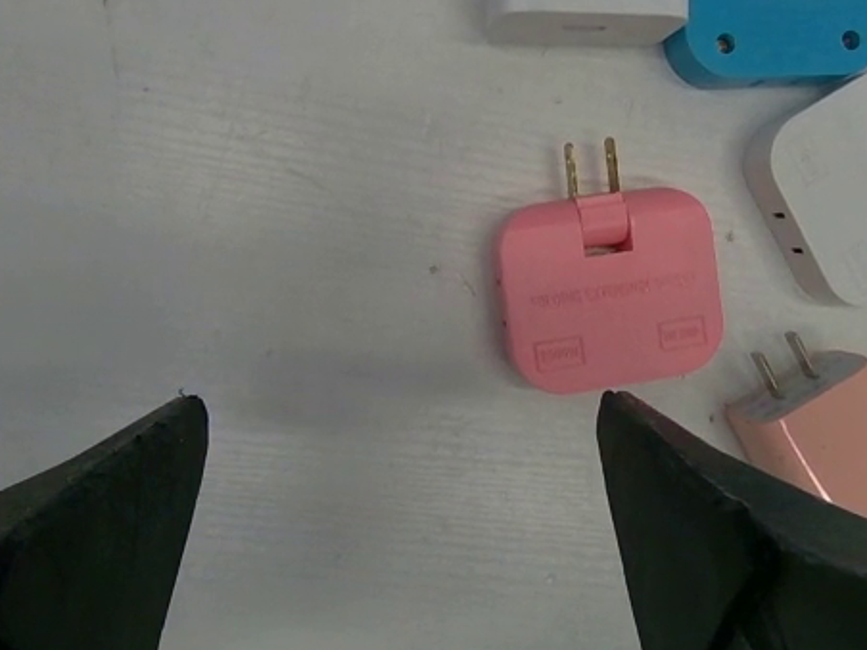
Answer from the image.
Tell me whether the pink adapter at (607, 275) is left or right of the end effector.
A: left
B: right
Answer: B
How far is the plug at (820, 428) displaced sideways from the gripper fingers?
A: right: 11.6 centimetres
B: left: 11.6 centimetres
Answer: A
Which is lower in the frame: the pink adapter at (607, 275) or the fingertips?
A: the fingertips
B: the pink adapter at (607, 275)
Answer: A
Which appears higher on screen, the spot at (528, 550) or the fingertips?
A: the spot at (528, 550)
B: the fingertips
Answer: B
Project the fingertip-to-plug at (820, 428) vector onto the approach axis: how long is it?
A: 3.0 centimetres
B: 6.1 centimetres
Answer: A
